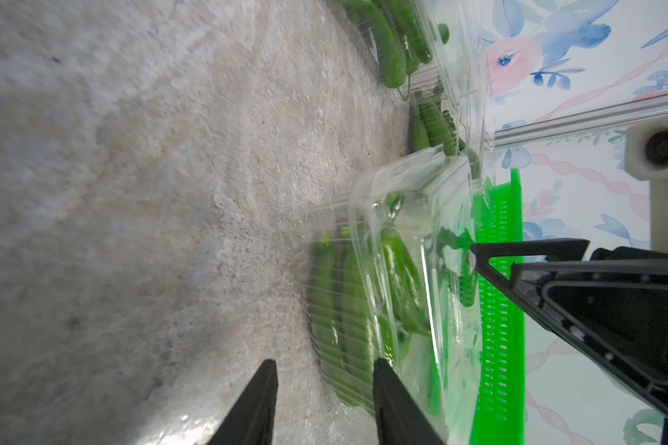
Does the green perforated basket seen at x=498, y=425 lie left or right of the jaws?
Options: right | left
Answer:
right
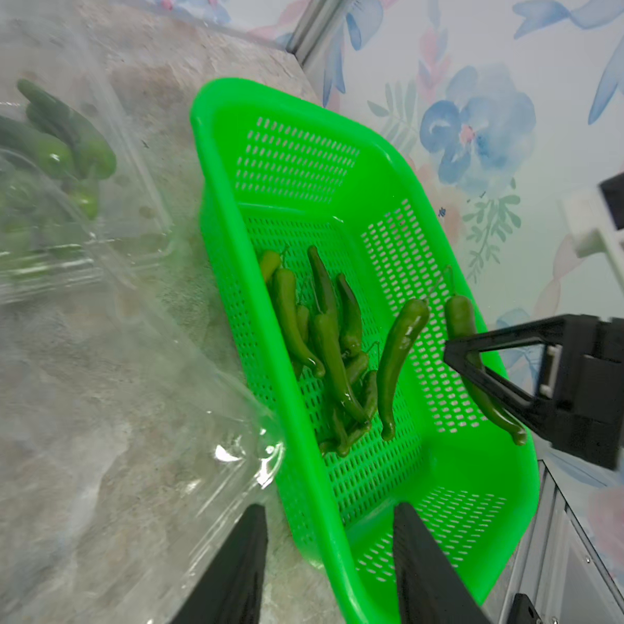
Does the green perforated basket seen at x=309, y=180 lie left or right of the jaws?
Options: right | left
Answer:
left
